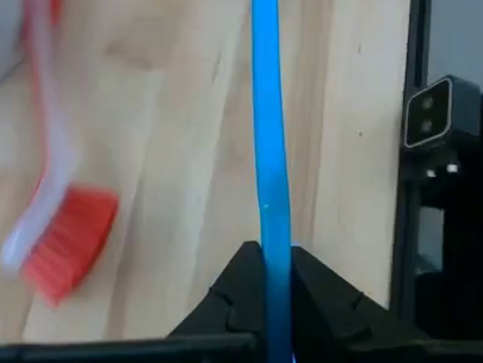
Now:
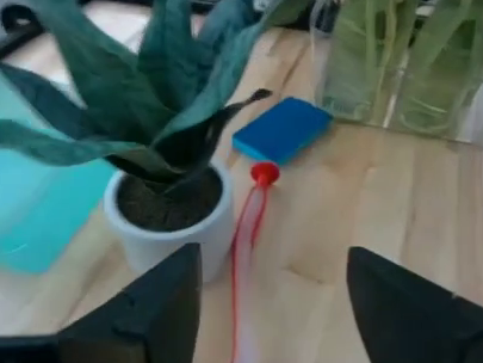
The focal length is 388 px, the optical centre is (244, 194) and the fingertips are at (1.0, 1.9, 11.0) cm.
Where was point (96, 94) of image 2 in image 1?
out of view
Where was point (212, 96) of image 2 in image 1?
out of view
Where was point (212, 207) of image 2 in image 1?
out of view
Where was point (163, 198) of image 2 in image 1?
out of view
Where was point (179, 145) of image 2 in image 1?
out of view
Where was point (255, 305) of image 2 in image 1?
[70, 99]
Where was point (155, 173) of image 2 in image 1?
out of view
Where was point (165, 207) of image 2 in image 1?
out of view
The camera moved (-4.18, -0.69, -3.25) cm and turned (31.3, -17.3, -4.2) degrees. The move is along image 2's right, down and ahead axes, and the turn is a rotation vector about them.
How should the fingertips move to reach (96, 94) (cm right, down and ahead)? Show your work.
In image 1: out of view, so can't triangulate
Estimated depth ~ 22.2 cm
Right of the camera = (x - centre x) * depth / focal length = (96 - 244) * 22.2 / 388 = -8.5 cm
Down from the camera = (y - centre y) * depth / focal length = (94 - 194) * 22.2 / 388 = -5.7 cm
From the fingertips = (right, down, depth) - fingertips = (-8.5, -5.7, 22.2) - (1.0, 1.9, 11.0) = (-9.5, -7.6, 11.2) cm
Would closing now pinch that exact spot? no
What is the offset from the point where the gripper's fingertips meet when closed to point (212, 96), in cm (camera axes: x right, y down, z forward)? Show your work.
In image 1: out of view, so can't triangulate
Estimated depth ~ 20.0 cm
Right of the camera = (x - centre x) * depth / focal length = (212 - 244) * 20.0 / 388 = -1.6 cm
Down from the camera = (y - centre y) * depth / focal length = (96 - 194) * 20.0 / 388 = -5.1 cm
From the fingertips = (right, down, depth) - fingertips = (-1.6, -5.1, 20.0) - (1.0, 1.9, 11.0) = (-2.6, -7.0, 9.0) cm
Would closing now pinch that exact spot? no
